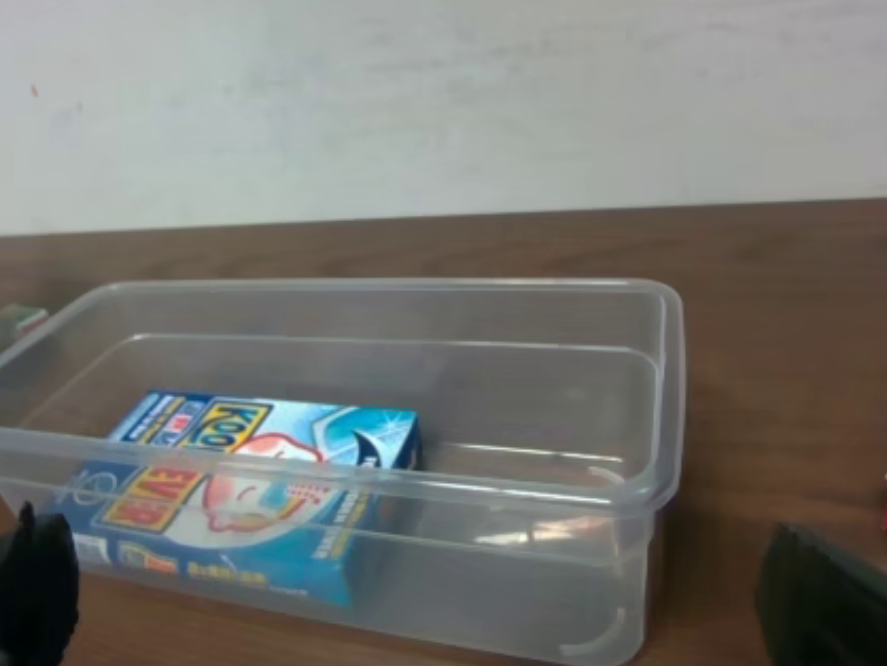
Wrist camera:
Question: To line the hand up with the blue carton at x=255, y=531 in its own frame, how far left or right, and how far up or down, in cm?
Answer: 6.5 centimetres to the left, 12.0 centimetres down

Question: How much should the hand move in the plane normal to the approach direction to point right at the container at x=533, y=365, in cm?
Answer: 5.5 centimetres to the right, 8.5 centimetres down

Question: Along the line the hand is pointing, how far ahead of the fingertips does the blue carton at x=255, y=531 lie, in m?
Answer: 0.145 metres

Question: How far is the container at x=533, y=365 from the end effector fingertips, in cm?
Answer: 24.5 centimetres

